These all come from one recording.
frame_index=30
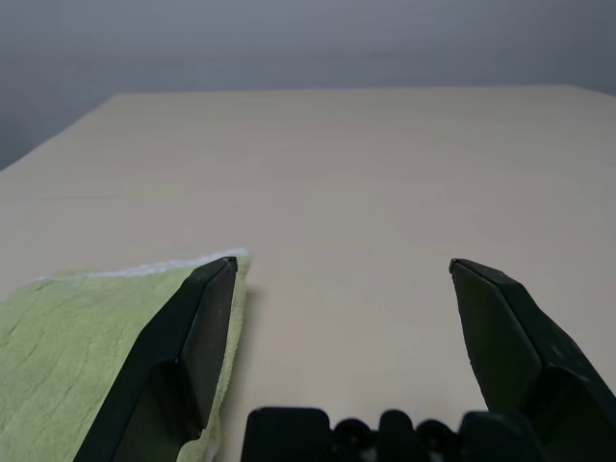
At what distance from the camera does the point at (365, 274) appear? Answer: about 0.306 m
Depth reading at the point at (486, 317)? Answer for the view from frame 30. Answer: about 0.095 m
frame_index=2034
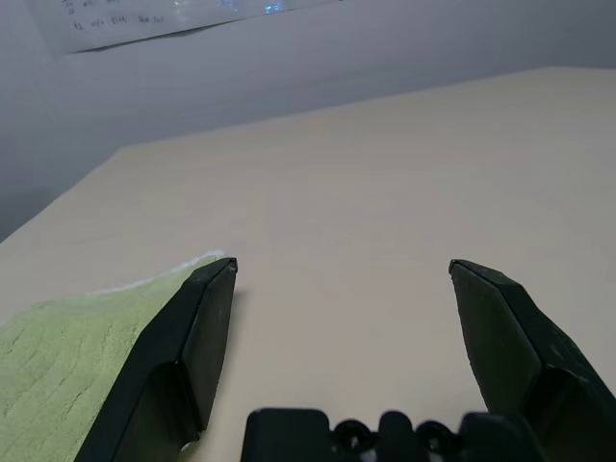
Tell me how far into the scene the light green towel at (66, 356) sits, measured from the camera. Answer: about 0.205 m
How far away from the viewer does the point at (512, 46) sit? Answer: about 1.110 m
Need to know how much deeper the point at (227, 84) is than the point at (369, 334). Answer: about 0.887 m
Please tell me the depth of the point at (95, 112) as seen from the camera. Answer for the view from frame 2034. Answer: about 1.145 m
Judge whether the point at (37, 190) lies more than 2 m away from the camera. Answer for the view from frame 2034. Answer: no
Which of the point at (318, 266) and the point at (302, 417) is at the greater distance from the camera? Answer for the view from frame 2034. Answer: the point at (318, 266)
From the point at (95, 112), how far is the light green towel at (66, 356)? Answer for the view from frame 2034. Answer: about 1.161 m
